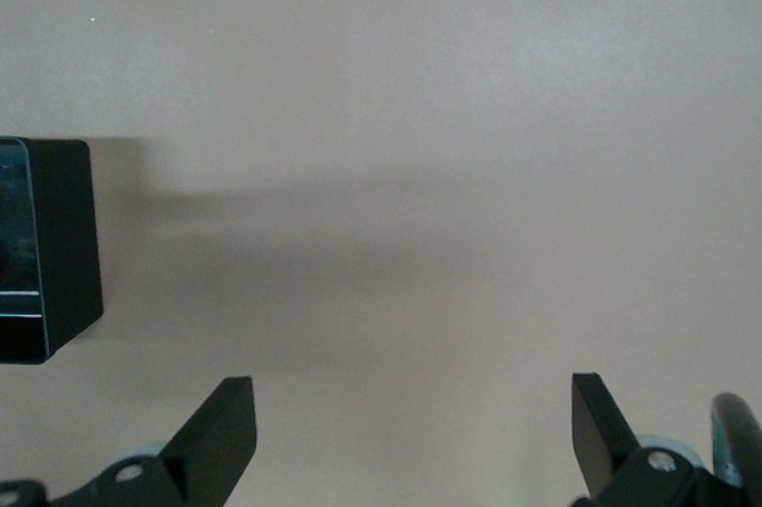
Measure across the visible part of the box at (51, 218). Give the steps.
Actual size ≈ 23.1 cm
Edge pixels: (51, 139), (51, 357)
Apparent size = 357 - 139 = 218 px
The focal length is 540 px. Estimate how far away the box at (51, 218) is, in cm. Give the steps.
Depth = focal length * actual size / apparent size = 540 * 23.1 / 218 = 57.2 cm
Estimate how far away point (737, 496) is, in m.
0.099
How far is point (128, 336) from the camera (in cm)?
67.2
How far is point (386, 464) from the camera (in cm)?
68.4
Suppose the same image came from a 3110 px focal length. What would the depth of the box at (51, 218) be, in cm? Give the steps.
Depth = focal length * actual size / apparent size = 3110 * 23.1 / 218 = 329.5 cm
